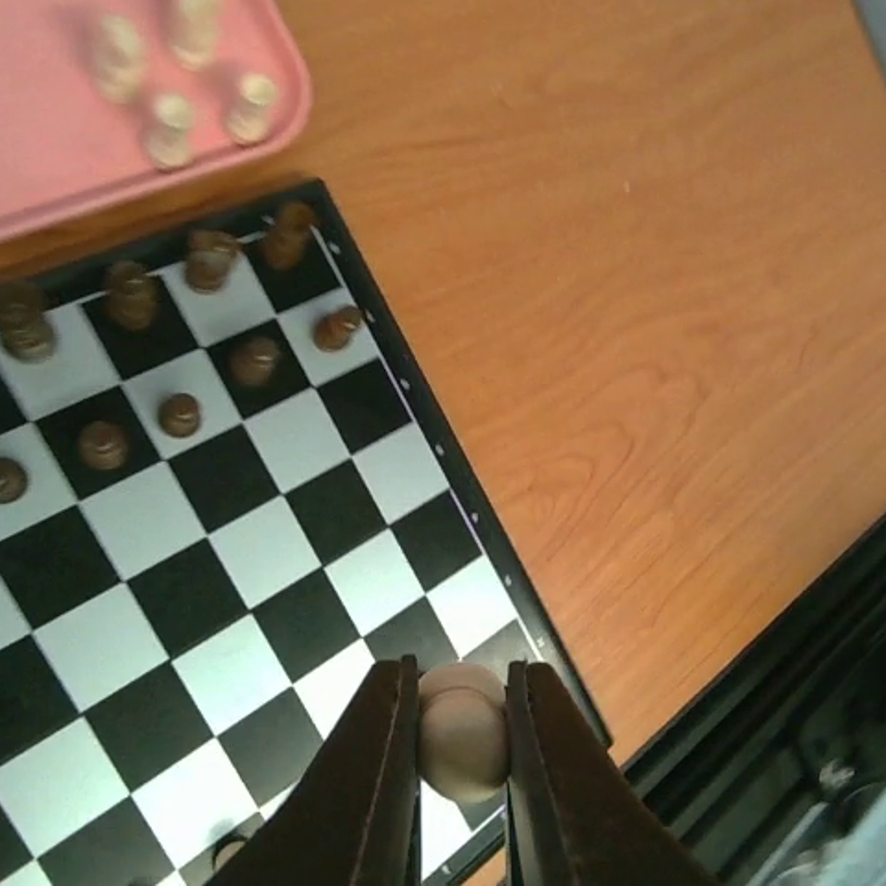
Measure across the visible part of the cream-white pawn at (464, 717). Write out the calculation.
Physical size ≈ 1.7 cm
Endpoints: (464, 663), (464, 802)
Size in pixels = 802 − 663 = 139 px
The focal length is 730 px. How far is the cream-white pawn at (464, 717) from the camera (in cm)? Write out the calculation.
Distance from the camera = focal length × physical size / size in pixels = 730 × 1.7 / 139 = 8.9 cm
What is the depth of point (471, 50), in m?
0.359
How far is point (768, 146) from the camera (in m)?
0.447
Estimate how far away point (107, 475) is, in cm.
25.3
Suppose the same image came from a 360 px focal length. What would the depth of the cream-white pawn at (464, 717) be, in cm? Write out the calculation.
Distance from the camera = focal length × physical size / size in pixels = 360 × 1.7 / 139 = 4.4 cm
